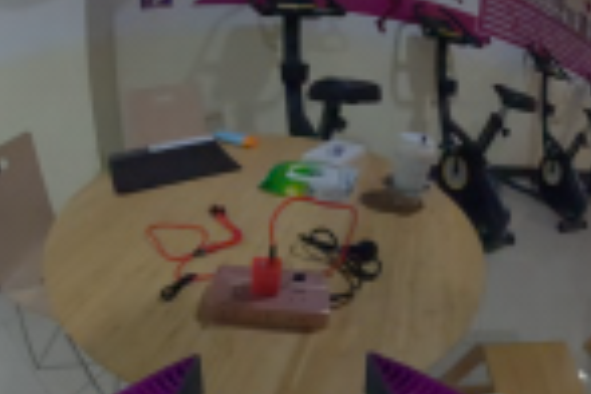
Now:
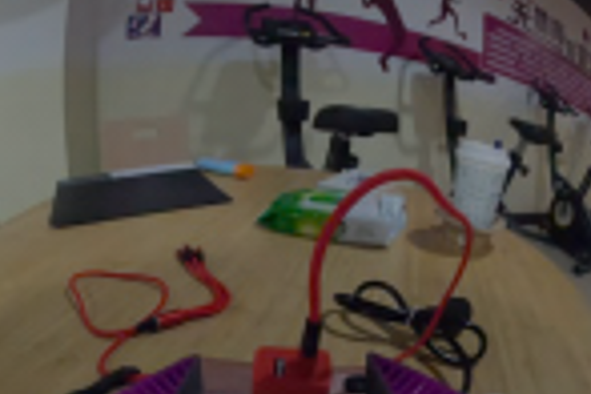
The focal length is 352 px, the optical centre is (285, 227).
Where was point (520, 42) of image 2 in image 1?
[516, 6]
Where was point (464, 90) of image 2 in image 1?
[457, 52]
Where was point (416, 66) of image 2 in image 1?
[411, 28]
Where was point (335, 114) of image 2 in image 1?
[326, 86]
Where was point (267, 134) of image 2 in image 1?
[271, 91]
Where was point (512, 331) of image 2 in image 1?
[410, 264]
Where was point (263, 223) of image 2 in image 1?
[263, 187]
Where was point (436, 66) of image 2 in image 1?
[428, 31]
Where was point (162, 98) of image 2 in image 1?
[176, 61]
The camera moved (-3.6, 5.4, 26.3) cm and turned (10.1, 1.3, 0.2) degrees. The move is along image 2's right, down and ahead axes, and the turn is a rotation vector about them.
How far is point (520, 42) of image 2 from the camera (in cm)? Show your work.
Same point in image 1: (516, 6)
Lens distortion: too large to triangulate
Depth ≈ 222.2 cm
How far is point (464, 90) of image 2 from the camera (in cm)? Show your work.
Same point in image 1: (457, 52)
Lens distortion: too large to triangulate
Depth ≈ 227.2 cm
